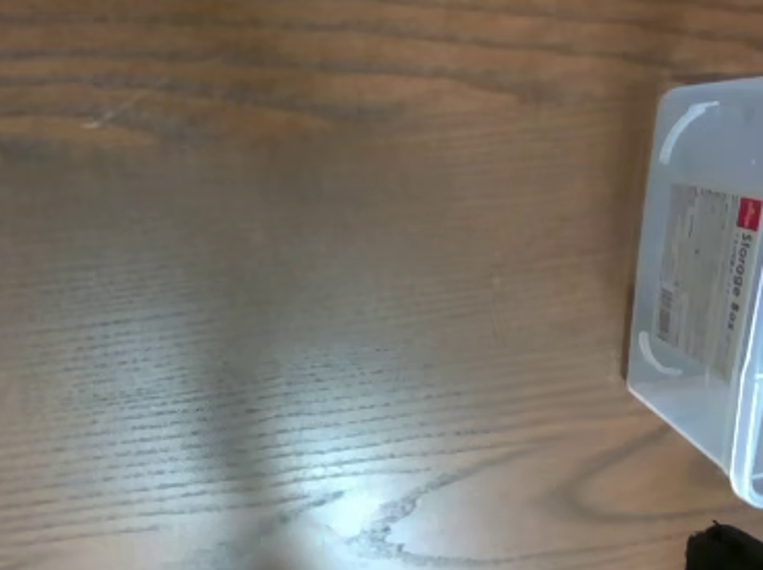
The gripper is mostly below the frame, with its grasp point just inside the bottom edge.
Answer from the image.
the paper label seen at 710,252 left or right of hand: right
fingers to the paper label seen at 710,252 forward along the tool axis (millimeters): 204
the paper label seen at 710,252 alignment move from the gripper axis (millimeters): right: 151 and down: 27
